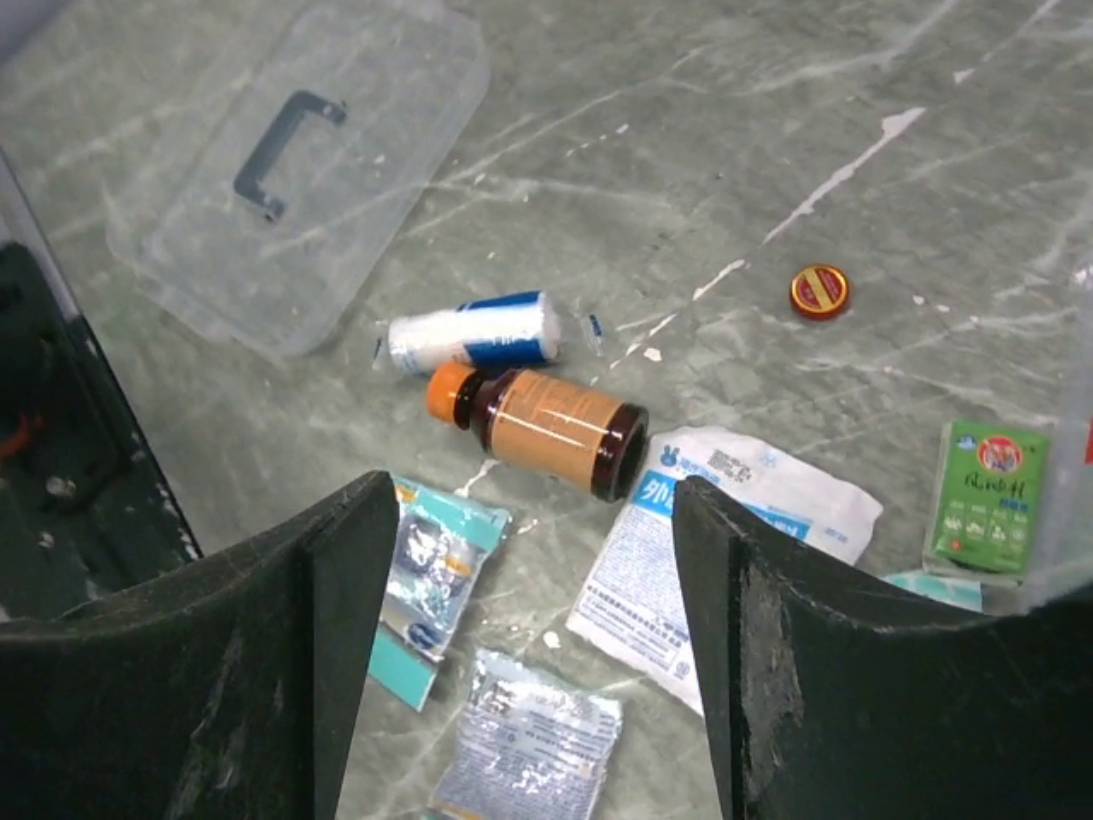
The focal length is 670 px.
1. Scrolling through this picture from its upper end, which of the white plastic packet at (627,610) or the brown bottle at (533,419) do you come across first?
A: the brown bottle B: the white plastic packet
A
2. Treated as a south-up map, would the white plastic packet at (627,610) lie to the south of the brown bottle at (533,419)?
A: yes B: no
B
